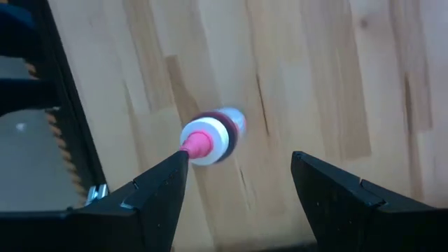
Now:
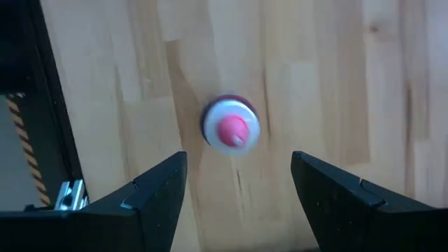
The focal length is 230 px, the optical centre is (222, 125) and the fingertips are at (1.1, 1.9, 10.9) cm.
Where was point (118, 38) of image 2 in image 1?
[124, 56]
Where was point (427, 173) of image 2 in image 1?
[434, 162]
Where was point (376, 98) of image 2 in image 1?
[373, 93]
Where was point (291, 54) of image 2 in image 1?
[282, 56]
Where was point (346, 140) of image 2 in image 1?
[345, 136]
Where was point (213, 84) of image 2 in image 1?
[212, 92]
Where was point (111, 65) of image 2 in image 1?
[120, 80]
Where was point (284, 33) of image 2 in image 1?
[274, 36]
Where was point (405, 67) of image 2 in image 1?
[401, 60]
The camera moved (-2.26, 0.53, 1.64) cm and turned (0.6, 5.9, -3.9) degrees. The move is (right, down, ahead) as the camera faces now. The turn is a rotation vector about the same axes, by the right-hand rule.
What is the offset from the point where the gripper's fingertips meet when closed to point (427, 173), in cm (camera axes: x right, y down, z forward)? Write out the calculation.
Match in image 1: (434, 162)
Lens distortion: small
With the camera's turn undone = (434, 162) rotated by (-0.6, -5.9, 3.9) degrees = (391, 174)
Disparity in x = 391 - 427 = -36 px
Pixels from centre = 391 - 222 = 169 px
Depth = (focal length × move right - pixels from centre × move ahead) / disparity = (230 × (-2.26) - 169 × 1.64) / (-36) = (-519.8 - 277.16) / (-36) = -796.96 / (-36) = 22.1 cm
Right of the camera ≈ 20.0 cm
Down from the camera ≈ 4.8 cm
Offset = (right, down, depth) - fingertips = (20.0, 4.8, 22.1) - (1.1, 1.9, 10.9) = (18.9, 2.9, 11.2) cm
Between the fingers? no
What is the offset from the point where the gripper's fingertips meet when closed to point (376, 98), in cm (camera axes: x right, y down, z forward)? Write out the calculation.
Match in image 1: (373, 93)
Lens distortion: small
With the camera's turn undone = (373, 93) rotated by (-0.6, -5.9, 3.9) degrees = (343, 106)
Disparity in x = 343 - 376 = -33 px
Pixels from centre = 343 - 222 = 121 px
Depth = (focal length × move right - pixels from centre × move ahead) / disparity = (230 × (-2.26) - 121 × 1.64) / (-33) = (-519.8 - 198.44) / (-33) = -718.24 / (-33) = 21.8 cm
Right of the camera ≈ 14.9 cm
Down from the camera ≈ -2.6 cm
Offset = (right, down, depth) - fingertips = (14.9, -2.6, 21.8) - (1.1, 1.9, 10.9) = (13.8, -4.5, 10.9) cm
Between the fingers? no
